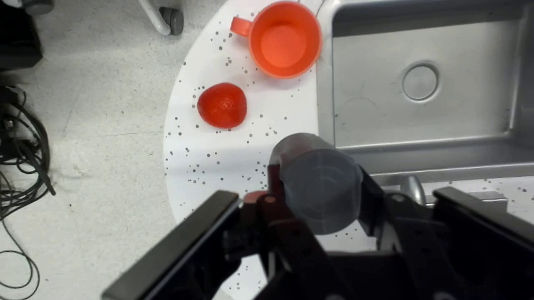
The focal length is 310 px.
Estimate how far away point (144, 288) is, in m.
0.08
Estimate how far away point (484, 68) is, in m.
0.34
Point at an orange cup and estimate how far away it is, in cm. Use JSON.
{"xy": [285, 43], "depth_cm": 27.7}
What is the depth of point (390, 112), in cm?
35.5
